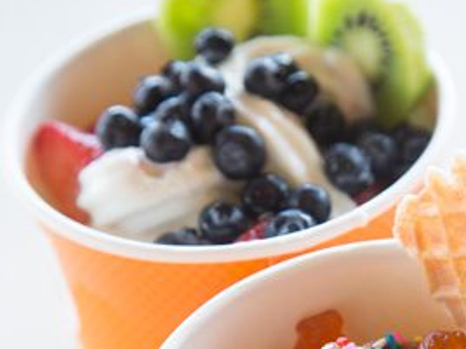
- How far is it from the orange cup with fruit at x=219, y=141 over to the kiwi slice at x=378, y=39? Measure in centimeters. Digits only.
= 5.6
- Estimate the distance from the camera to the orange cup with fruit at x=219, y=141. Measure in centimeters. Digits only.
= 54.2
